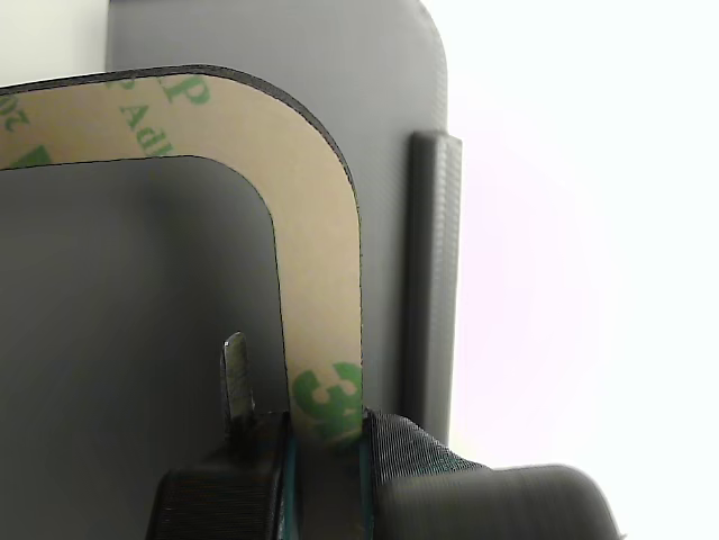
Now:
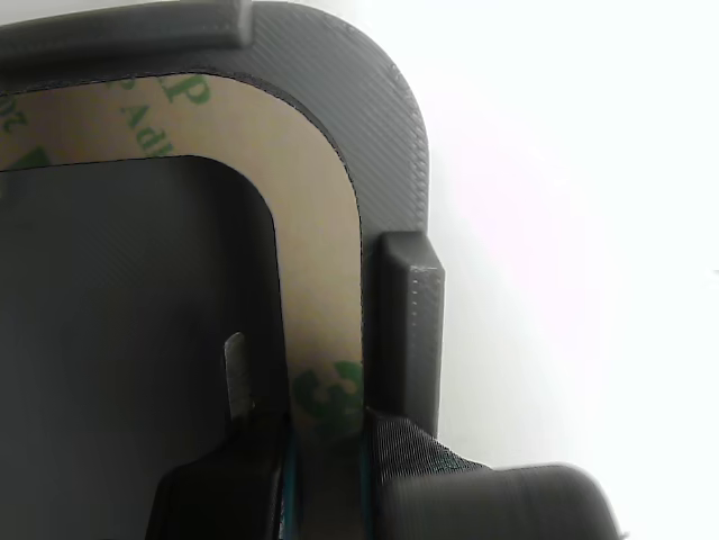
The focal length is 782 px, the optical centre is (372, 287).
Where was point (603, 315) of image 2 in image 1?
[591, 241]
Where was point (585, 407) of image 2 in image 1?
[579, 325]
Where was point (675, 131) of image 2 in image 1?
[646, 87]
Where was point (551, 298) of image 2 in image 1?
[546, 223]
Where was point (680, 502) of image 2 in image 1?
[669, 427]
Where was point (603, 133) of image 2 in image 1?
[586, 86]
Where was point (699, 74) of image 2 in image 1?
[665, 42]
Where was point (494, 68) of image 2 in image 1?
[497, 31]
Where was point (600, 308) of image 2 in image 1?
[588, 234]
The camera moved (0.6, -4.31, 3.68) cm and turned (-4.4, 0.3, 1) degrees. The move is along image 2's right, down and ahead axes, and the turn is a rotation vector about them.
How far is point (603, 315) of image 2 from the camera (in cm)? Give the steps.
In image 1: (591, 241)
Lens distortion: too large to triangulate
Depth ≈ 20.8 cm
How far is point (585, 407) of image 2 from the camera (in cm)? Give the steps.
In image 1: (579, 325)
Lens distortion: too large to triangulate
Depth ≈ 21.8 cm
